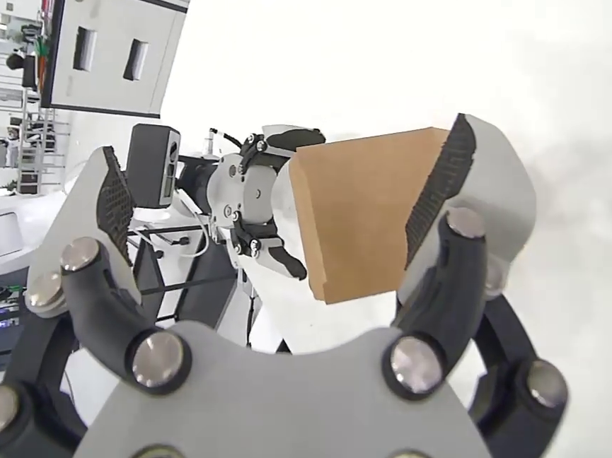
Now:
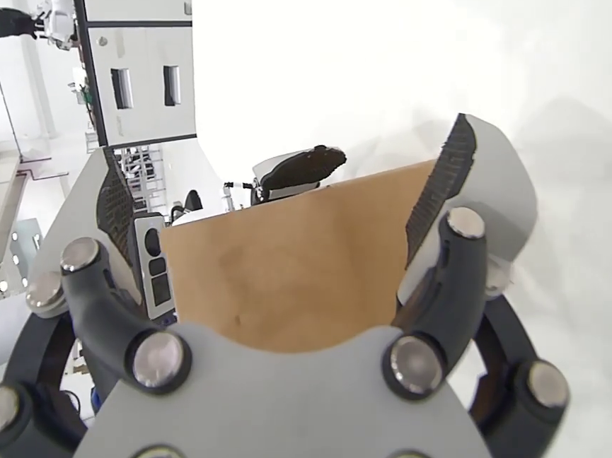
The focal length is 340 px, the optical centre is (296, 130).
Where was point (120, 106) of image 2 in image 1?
[76, 66]
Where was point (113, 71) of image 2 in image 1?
[81, 29]
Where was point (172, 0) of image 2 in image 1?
out of view
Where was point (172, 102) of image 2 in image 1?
[131, 76]
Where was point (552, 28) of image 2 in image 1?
[517, 97]
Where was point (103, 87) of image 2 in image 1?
[64, 43]
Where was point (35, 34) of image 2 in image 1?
out of view
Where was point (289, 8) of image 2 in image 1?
[318, 30]
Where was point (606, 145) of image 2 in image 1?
[533, 165]
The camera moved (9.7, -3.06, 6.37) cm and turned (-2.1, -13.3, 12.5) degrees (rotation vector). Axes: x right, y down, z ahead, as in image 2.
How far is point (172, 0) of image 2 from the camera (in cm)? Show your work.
Match in image 1: out of view, so can't triangulate
Depth by eye ≈ 88.6 cm
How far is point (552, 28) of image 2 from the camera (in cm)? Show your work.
Match in image 1: (517, 97)
Lens distortion: too large to triangulate
Depth by eye ≈ 13.0 cm
